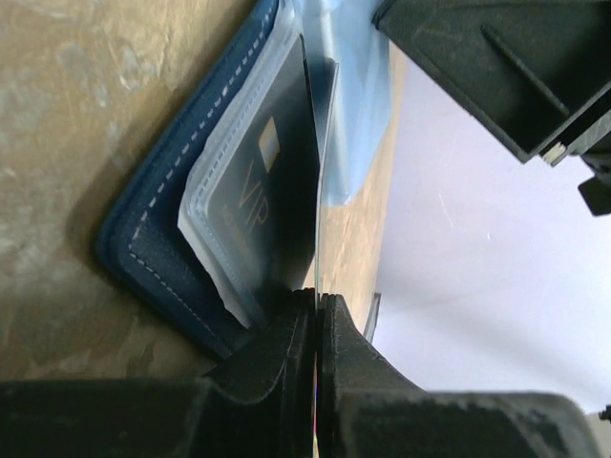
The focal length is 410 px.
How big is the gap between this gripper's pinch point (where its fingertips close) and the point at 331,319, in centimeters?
4.0

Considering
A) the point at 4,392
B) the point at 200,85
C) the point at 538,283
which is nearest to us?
the point at 4,392

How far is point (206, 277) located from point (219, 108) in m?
0.036

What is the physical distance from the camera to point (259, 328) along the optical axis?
0.122 m

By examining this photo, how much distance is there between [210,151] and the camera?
8.1 cm

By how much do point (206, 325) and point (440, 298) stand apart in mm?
687

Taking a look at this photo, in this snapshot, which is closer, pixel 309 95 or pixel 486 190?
pixel 309 95

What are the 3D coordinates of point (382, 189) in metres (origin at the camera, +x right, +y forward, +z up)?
(0.095, 0.504, 0.049)

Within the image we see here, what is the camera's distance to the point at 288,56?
0.338ft

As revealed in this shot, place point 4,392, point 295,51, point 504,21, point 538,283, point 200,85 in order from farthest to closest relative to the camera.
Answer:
1. point 538,283
2. point 504,21
3. point 295,51
4. point 200,85
5. point 4,392

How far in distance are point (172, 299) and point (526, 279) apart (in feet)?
2.258

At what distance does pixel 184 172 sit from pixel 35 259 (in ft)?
0.093

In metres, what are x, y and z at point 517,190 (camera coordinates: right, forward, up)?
(0.314, 0.584, 0.057)

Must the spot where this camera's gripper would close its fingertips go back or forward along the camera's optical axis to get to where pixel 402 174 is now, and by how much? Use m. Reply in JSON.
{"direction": "forward", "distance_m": 0.480}

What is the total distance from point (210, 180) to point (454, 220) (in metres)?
0.616

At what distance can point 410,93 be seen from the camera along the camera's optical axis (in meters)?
0.567

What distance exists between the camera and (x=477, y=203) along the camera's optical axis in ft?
2.014

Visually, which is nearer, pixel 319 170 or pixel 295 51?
pixel 295 51

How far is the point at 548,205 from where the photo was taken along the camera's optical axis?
0.578m

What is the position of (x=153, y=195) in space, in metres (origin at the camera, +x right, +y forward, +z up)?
(-0.025, 0.072, 0.006)

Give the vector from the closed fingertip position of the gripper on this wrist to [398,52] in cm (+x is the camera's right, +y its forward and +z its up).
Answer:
(9.6, 29.1, 21.6)

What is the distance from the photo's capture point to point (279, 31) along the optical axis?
98 millimetres

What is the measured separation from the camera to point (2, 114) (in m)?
0.050

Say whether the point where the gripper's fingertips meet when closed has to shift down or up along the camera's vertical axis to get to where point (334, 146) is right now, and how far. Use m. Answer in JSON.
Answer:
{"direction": "up", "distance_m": 0.055}

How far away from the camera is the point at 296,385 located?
0.249 feet

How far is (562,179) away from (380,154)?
1.056 ft

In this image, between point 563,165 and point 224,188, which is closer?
point 224,188
